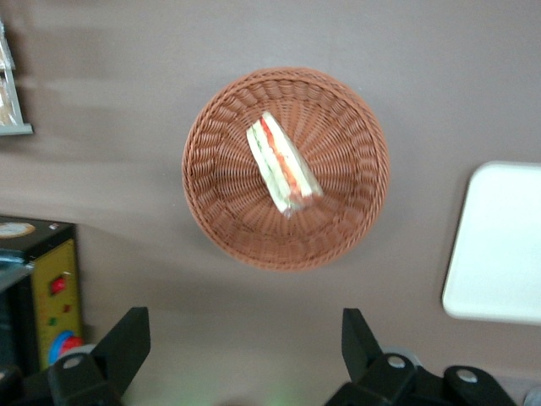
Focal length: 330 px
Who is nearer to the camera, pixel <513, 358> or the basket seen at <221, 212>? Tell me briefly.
The basket seen at <221, 212>, I think.
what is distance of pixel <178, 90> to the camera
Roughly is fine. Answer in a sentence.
It's about 492 mm away.
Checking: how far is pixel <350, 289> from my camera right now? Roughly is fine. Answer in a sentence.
The camera is 573 mm from pixel <350, 289>.
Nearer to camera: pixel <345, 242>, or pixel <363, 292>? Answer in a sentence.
I'd say pixel <345, 242>.
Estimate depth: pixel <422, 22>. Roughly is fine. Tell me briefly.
Approximately 454 mm.
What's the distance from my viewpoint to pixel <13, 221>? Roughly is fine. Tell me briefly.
Estimated at 536 mm.
